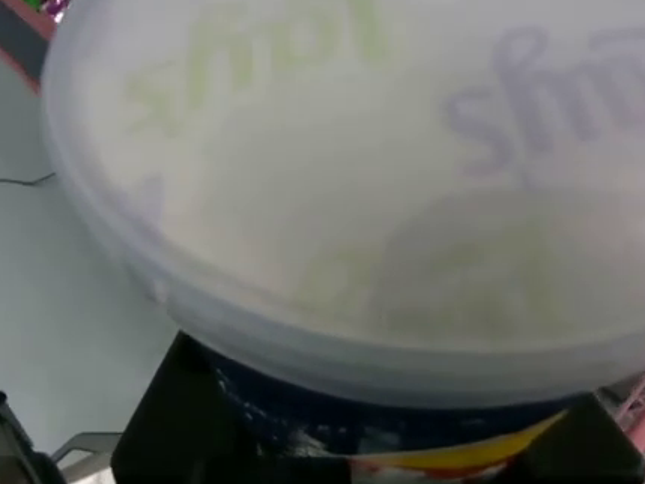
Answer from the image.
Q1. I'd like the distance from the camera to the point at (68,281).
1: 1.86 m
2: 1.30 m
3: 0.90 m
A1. 2

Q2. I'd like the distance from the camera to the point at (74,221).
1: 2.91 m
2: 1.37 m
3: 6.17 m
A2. 2

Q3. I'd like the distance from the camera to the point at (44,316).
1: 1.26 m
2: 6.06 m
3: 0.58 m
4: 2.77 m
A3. 1

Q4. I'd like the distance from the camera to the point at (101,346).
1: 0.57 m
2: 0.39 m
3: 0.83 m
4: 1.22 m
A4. 4

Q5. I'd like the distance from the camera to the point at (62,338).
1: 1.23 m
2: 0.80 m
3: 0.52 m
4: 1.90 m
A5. 1

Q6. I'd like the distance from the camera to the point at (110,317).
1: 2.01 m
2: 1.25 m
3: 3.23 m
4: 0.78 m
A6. 2

